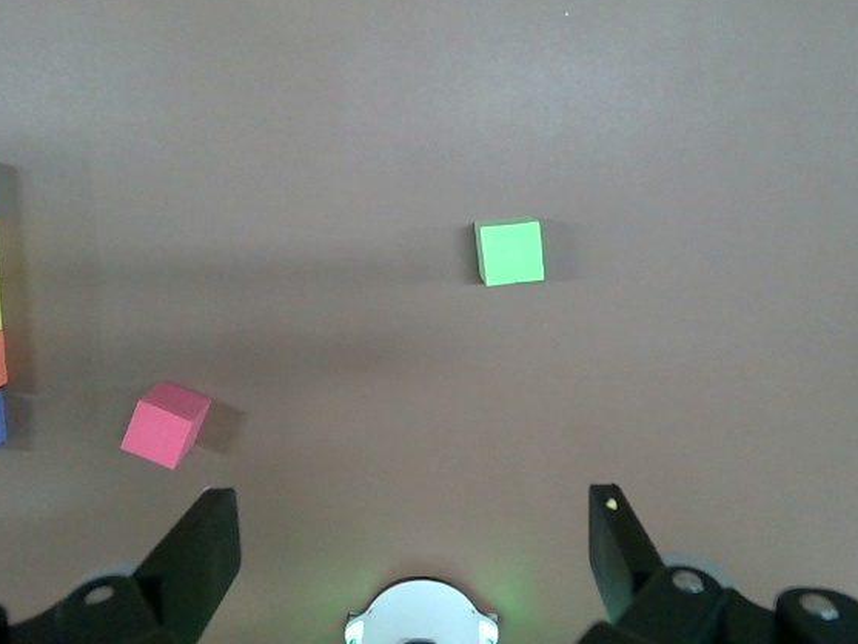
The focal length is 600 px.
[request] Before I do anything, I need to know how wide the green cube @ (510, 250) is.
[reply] Roughly 6.4 cm.
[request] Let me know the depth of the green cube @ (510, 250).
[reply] Roughly 58.9 cm.
